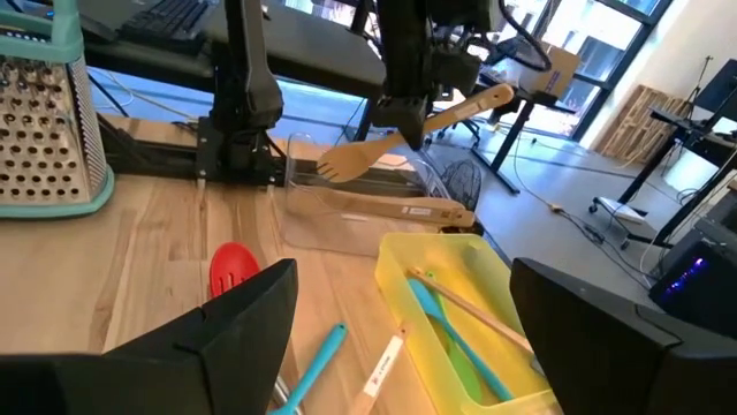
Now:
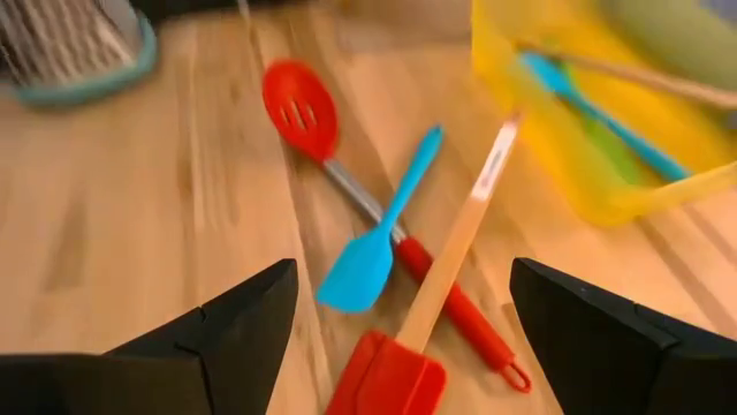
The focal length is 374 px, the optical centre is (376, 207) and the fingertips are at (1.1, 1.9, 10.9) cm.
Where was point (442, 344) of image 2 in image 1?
out of view
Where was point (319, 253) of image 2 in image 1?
out of view
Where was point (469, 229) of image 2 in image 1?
out of view
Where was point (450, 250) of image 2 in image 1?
out of view
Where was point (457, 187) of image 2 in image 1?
[351, 381]
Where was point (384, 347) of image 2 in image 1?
out of view
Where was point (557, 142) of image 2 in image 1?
[429, 356]
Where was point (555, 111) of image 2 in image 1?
[429, 329]
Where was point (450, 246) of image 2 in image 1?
out of view
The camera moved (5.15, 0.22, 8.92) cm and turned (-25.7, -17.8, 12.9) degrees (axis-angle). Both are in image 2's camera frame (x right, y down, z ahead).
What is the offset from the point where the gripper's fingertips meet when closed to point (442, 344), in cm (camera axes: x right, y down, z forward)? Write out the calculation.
In image 1: out of view, so can't triangulate
Depth by eye ≈ 26.6 cm
Right of the camera = (x - centre x) × depth / focal length = (442 - 376) × 26.6 / 374 = 4.7 cm
Down from the camera = (y - centre y) × depth / focal length = (344 - 207) × 26.6 / 374 = 9.7 cm
From the fingertips = (right, down, depth) - fingertips = (4.7, 9.7, 26.6) - (1.1, 1.9, 10.9) = (3.6, 7.8, 15.7) cm
Between the fingers? no
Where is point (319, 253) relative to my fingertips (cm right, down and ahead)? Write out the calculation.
In image 1: out of view, so can't triangulate
Depth by eye ≈ 30.8 cm
Right of the camera = (x - centre x) × depth / focal length = (319 - 376) × 30.8 / 374 = -4.7 cm
Down from the camera = (y - centre y) × depth / focal length = (253 - 207) × 30.8 / 374 = 3.8 cm
From the fingertips = (right, down, depth) - fingertips = (-4.7, 3.8, 30.8) - (1.1, 1.9, 10.9) = (-5.8, 1.9, 19.9) cm
Between the fingers? no
